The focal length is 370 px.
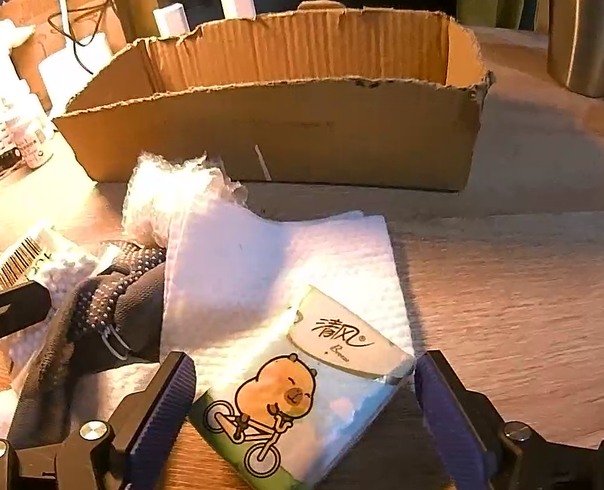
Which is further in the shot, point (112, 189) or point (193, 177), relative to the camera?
point (112, 189)

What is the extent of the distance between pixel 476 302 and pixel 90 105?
0.281m

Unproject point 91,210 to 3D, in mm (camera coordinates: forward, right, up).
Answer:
(233, -148, 25)

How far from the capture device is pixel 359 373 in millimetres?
107

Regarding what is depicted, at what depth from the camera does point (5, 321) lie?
11.7 cm

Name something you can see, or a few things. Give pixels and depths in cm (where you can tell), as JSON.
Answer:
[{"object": "steel tumbler", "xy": [589, 11]}, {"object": "grey dotted glove", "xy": [104, 296], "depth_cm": 13.9}, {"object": "open cardboard box", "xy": [285, 126], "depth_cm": 17.6}, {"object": "tissue packet", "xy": [303, 393], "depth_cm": 10.5}, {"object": "white paper towel", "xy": [285, 259], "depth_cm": 17.2}]

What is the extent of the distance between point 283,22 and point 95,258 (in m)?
0.210

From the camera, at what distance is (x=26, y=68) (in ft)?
1.144

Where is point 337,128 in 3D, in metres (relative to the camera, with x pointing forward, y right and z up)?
(0.171, 0.017, 0.055)

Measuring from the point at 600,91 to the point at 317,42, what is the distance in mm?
264

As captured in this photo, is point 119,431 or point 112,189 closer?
point 119,431

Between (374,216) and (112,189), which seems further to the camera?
(112,189)

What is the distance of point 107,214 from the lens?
226 mm

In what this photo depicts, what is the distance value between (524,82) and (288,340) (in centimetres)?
31.7

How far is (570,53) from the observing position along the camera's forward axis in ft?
0.775

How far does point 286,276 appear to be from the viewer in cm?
16.6

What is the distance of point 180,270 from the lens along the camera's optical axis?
5.75 inches

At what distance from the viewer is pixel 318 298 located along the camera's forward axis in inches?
4.91
